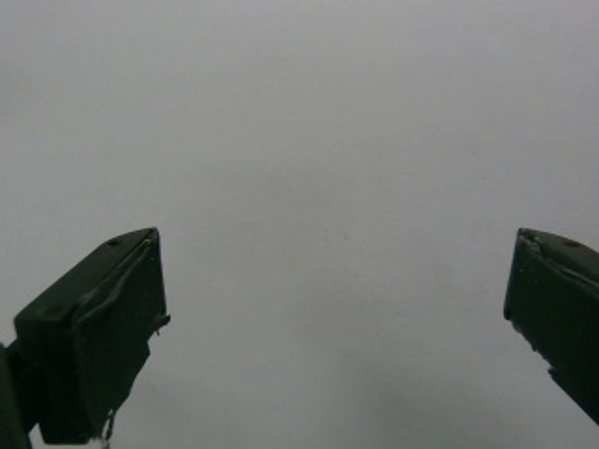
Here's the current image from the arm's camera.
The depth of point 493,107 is 21.3 cm.
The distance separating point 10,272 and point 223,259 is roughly 8.8 cm.
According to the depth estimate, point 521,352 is 14.3 cm from the camera.
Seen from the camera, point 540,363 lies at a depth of 14.1 cm.
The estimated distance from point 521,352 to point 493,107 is 13.0 cm.
